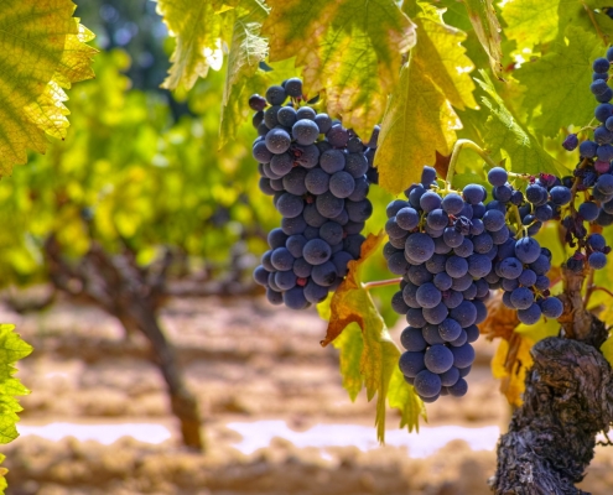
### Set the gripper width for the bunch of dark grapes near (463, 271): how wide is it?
about 13.6 centimeters

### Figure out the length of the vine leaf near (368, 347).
about 14.2 centimeters

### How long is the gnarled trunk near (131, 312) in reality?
about 68.3 centimeters

